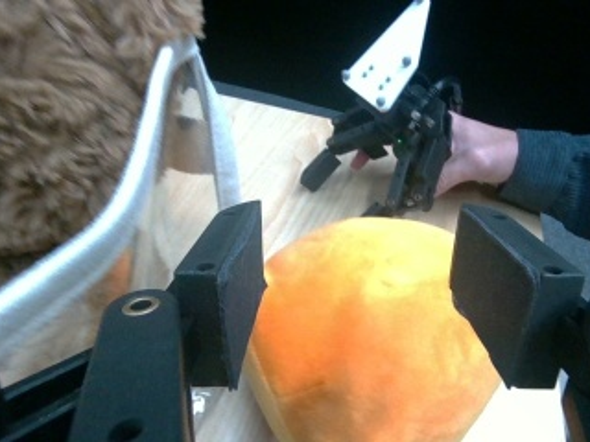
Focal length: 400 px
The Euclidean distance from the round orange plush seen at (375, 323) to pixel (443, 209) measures 23.5 centimetres.
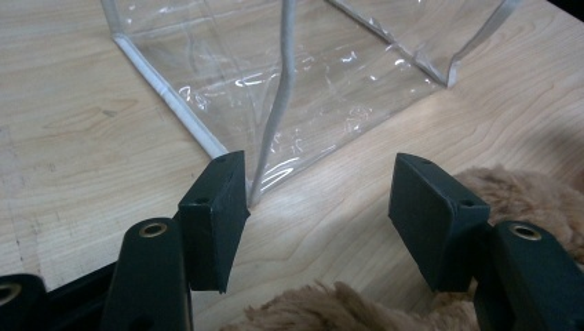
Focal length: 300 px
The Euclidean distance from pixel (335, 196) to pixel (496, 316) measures 14.9 centimetres.
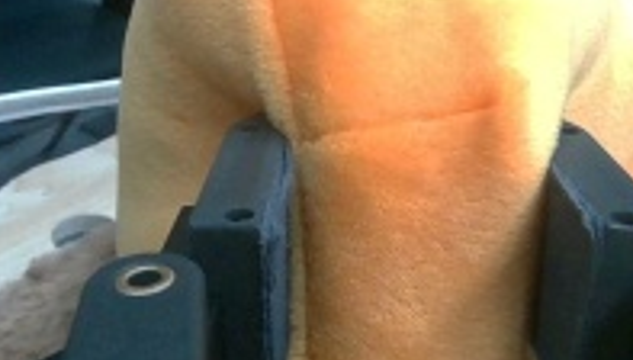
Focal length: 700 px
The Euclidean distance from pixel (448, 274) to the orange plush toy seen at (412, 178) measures 1.3 centimetres.
